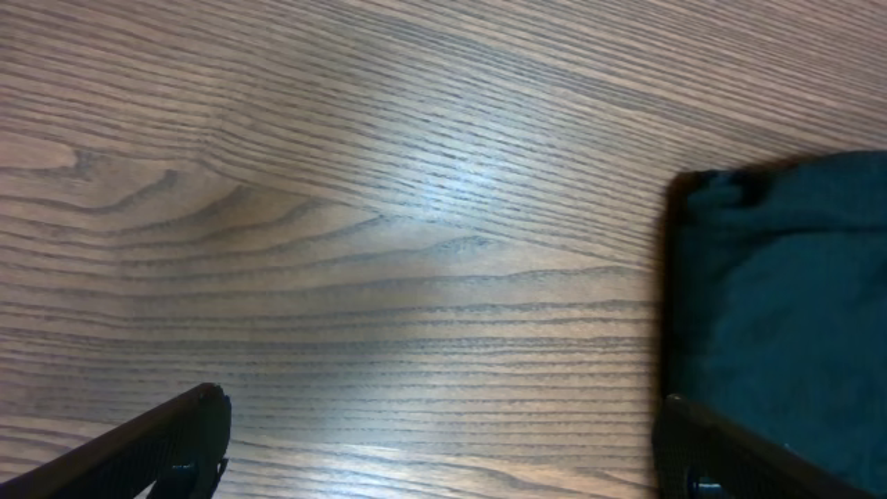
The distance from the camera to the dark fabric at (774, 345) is 253 millimetres.
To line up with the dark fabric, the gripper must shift right.
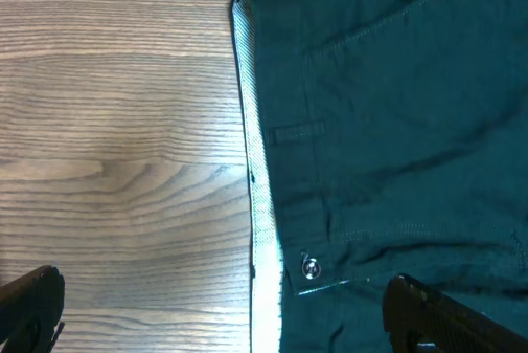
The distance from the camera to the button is 282 millimetres.
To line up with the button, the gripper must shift right.
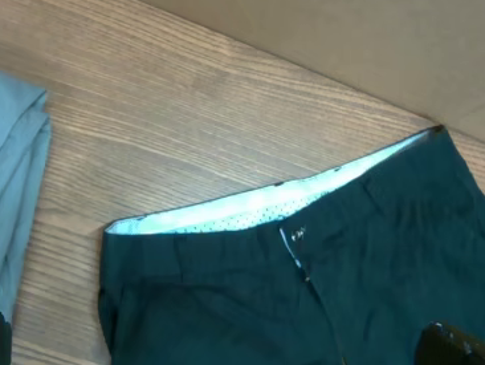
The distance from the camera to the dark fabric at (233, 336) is 415 millimetres.
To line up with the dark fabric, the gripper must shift right.
